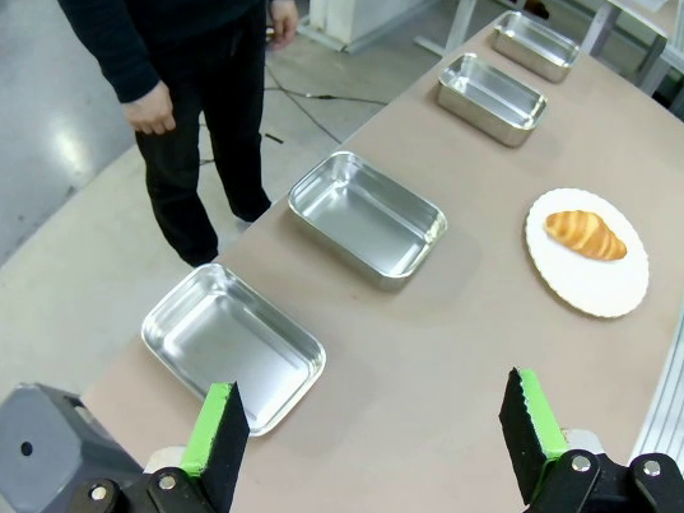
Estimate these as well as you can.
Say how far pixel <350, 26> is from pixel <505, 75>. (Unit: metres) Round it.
Roughly 1.6 m in a straight line.
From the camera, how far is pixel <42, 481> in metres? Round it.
Roughly 0.8 m from the viewpoint.
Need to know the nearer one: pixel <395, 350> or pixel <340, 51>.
Pixel <395, 350> is the nearer one.
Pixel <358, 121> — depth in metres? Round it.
2.0 m.
